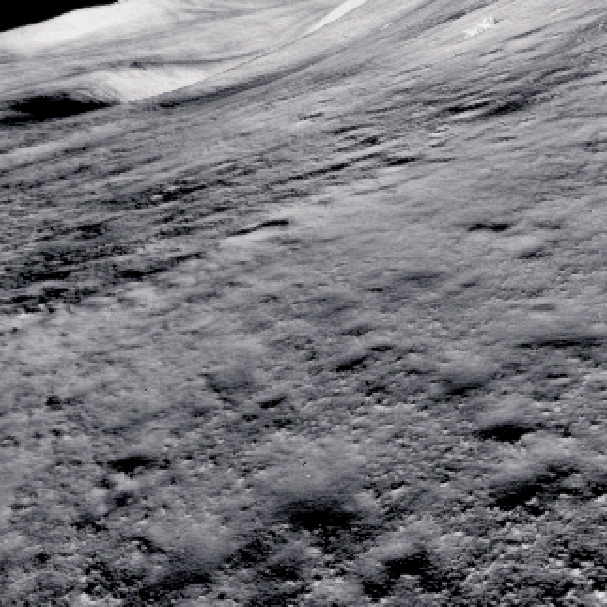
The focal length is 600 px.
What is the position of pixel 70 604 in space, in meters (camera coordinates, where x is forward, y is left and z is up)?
(7.89, 2.57, -3.41)

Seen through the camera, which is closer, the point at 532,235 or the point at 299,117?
the point at 532,235

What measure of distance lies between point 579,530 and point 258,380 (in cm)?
620

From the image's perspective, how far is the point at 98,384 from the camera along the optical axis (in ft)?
42.7

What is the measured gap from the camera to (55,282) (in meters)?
20.6

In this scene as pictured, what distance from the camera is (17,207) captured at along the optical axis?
3612 cm

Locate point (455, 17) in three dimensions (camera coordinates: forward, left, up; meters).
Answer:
(39.00, -10.51, 19.85)

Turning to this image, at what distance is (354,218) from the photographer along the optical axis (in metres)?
16.3

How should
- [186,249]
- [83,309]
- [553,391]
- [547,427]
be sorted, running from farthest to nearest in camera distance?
[186,249]
[83,309]
[553,391]
[547,427]

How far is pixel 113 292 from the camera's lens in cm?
1793

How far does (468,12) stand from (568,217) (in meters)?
33.0

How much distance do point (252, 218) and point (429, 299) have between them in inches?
388

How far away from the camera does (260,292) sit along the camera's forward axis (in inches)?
560

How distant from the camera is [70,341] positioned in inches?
618

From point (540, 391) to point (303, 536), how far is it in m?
3.43

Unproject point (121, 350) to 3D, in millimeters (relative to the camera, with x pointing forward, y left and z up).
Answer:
(14146, 3790, -938)

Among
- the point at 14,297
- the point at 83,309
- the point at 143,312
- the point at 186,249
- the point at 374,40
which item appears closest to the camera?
the point at 143,312

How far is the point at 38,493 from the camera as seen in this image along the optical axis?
10304 millimetres

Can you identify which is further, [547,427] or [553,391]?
[553,391]

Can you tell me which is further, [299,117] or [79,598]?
[299,117]

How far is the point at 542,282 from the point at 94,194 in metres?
27.6

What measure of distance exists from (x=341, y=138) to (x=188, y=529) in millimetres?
19841

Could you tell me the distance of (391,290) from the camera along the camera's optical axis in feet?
38.9
